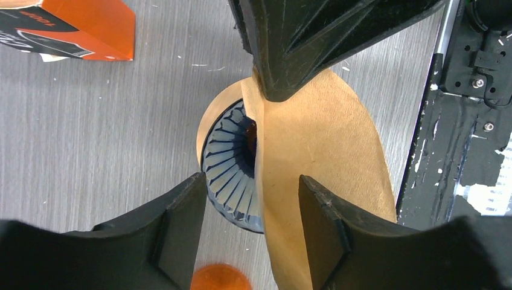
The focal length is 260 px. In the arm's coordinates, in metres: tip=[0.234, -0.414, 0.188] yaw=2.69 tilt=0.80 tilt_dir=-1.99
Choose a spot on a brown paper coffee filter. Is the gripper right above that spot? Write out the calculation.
Brown paper coffee filter: at (319, 142)
Going straight down, the gripper lands at: (255, 160)
Offset right in the image: about 0.037 m
Offset up in the image: about 0.020 m
Image right, in the arm's axes = (cos(yaw), sin(yaw)) = (cos(2.69), sin(2.69)) = (-0.900, 0.436)
Image up, in the arm's axes = (-sin(yaw), cos(yaw)) = (-0.436, -0.900)
Move = offset right * image right + offset up * image up = 0.037 * (-0.900, 0.436) + 0.020 * (-0.436, -0.900) = (-0.042, -0.002) m
Goal = tip + move = (0.234, -0.414) + (-0.042, -0.002) = (0.192, -0.416) m
Distance to move = sqrt((-0.042)^2 + (-0.002)^2) = 0.042 m
Lined up (within 0.02 m)? 0.042 >= 0.02, so no
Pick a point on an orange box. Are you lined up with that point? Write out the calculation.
Orange box: at (70, 28)
Going straight down, the gripper lands at: (255, 160)
Offset right in the image: about -0.148 m
Offset up in the image: about 0.107 m
Image right, in the arm's axes = (cos(yaw), sin(yaw)) = (cos(2.69), sin(2.69)) = (-0.900, 0.436)
Image up, in the arm's axes = (-sin(yaw), cos(yaw)) = (-0.436, -0.900)
Move = offset right * image right + offset up * image up = -0.148 * (-0.900, 0.436) + 0.107 * (-0.436, -0.900) = (0.087, -0.161) m
Goal = tip + move = (0.234, -0.414) + (0.087, -0.161) = (0.321, -0.575) m
Distance to move = sqrt(0.087^2 + (-0.161)^2) = 0.183 m
Lined up (within 0.02 m)? 0.183 >= 0.02, so no
